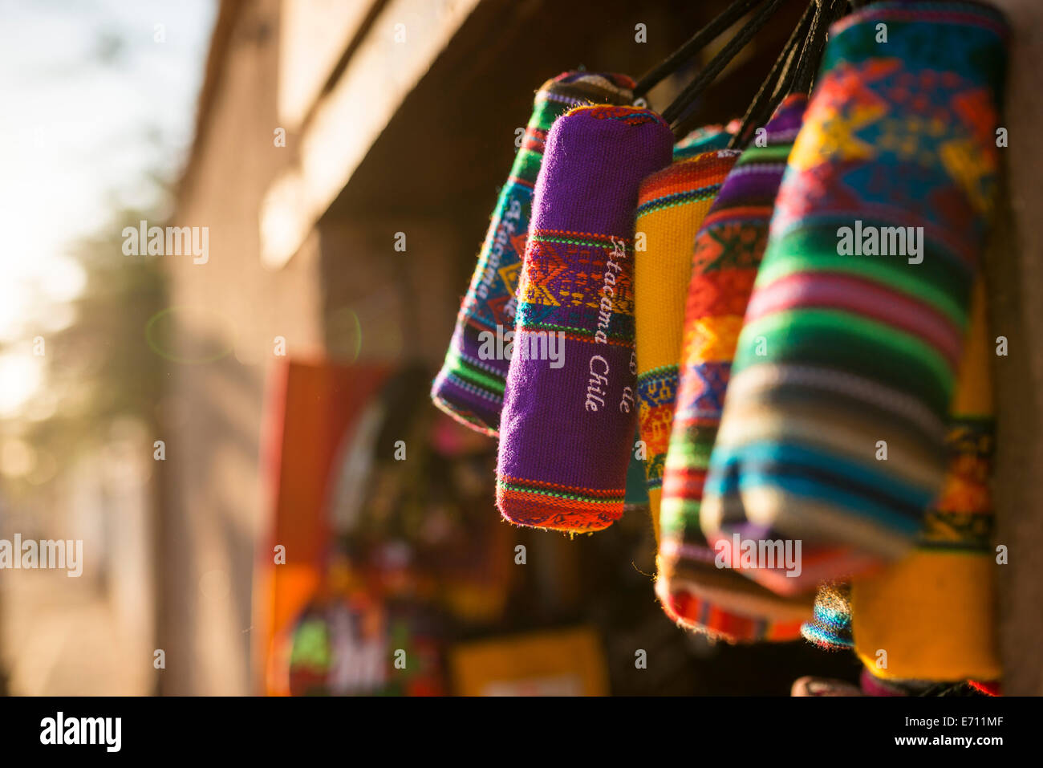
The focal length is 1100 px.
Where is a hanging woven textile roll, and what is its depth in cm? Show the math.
Location: (705, 390)
Edges: (697, 628), (789, 98)
Span in the image = √((789 − 697)² + (628 − 98)²) = 538 px
Physical span ≈ 11.5 cm
Depth = focal length × physical span ÷ span in the image = 1100 × 11.5 ÷ 538 = 23.5 cm
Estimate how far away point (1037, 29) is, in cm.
23.7
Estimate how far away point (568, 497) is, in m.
0.272
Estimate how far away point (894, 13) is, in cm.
22.4
